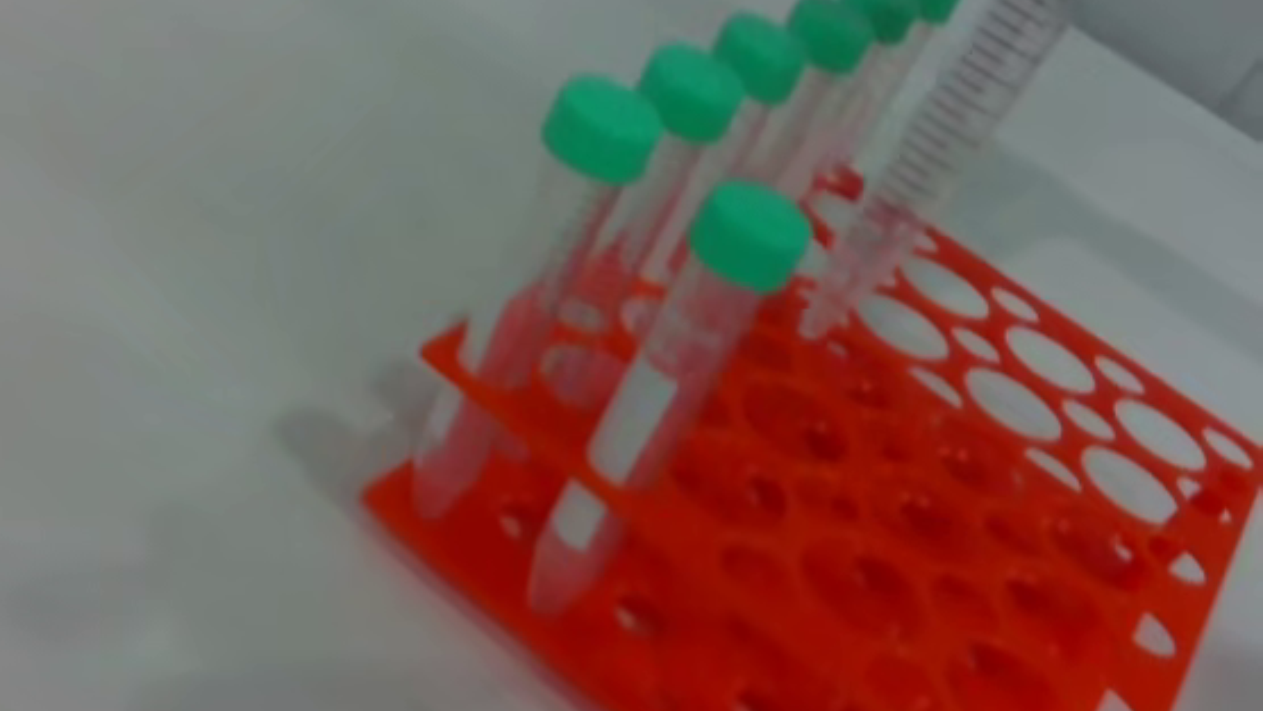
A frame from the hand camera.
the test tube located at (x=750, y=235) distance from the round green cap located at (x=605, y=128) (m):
0.033
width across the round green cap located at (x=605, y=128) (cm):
2.0
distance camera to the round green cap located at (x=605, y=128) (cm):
24.5
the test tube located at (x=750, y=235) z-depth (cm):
23.6
